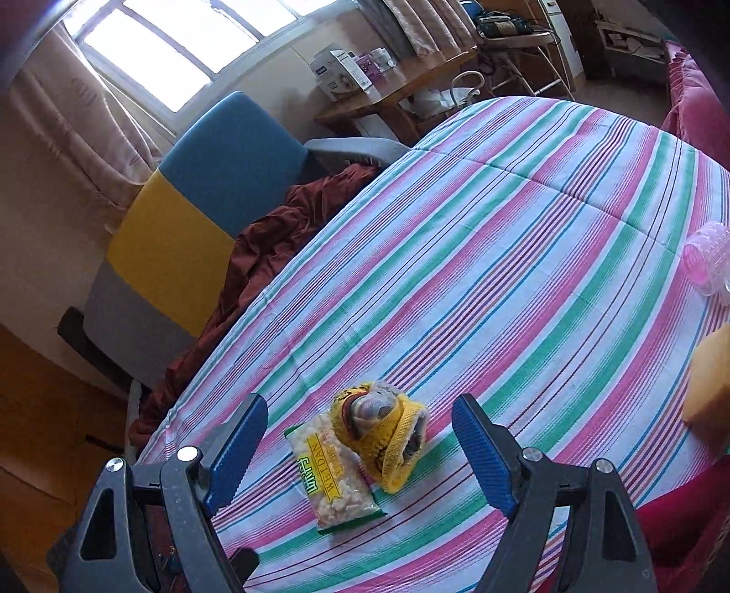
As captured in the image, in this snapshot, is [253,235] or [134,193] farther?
[134,193]

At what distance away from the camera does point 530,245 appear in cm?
20.4

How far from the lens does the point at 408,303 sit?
254 mm

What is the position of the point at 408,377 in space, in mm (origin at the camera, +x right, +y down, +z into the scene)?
(40, 47, 219)

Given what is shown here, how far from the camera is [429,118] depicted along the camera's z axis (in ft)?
2.332

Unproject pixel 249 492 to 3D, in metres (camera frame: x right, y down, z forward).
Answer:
(-0.120, 0.190, 0.248)

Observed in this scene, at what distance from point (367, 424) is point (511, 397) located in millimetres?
97

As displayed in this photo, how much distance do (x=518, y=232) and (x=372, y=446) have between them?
0.712 feet

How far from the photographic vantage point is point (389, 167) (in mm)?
404

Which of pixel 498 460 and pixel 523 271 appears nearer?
pixel 498 460

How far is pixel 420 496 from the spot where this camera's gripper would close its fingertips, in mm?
101

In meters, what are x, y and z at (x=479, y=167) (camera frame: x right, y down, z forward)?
(0.149, -0.187, 0.286)

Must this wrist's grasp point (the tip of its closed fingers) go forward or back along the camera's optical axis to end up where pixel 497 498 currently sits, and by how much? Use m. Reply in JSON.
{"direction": "back", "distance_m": 0.066}

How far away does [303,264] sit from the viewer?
0.393m

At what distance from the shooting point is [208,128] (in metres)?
0.647

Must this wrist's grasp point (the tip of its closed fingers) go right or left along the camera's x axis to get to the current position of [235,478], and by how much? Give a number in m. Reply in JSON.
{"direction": "left", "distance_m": 0.042}

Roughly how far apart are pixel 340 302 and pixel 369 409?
0.539ft

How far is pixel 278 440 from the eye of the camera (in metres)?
0.264

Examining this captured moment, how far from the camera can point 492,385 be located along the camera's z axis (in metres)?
0.174

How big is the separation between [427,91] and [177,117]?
960mm

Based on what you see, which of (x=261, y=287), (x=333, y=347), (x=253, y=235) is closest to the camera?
(x=333, y=347)

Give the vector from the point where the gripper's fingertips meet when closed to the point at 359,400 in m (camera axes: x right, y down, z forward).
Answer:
(-0.001, 0.015, 0.042)

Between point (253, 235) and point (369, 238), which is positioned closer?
point (369, 238)

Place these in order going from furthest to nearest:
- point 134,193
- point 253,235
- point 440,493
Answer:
point 134,193 > point 253,235 > point 440,493

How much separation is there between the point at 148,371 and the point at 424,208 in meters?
1.178

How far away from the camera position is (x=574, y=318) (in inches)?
6.17

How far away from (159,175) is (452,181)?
906mm
